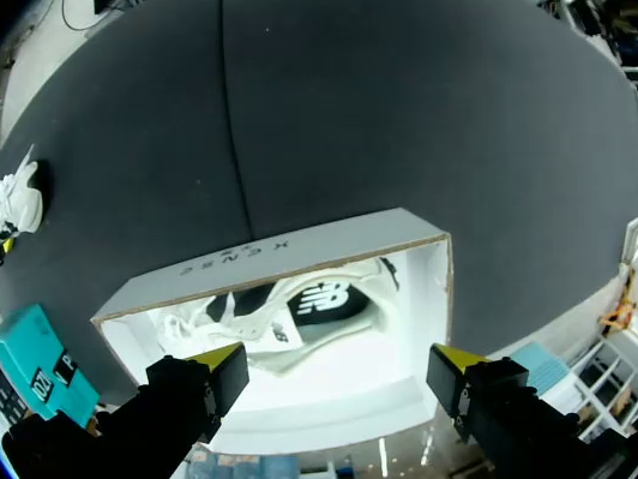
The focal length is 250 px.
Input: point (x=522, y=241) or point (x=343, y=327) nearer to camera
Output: point (x=343, y=327)
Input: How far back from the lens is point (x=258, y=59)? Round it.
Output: 22 cm
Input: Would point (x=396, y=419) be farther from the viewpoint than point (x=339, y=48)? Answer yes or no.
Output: yes
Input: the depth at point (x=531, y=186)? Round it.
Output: 27 cm
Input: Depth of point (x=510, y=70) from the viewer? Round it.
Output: 22 cm
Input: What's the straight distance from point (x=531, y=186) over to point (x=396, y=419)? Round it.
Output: 41 cm
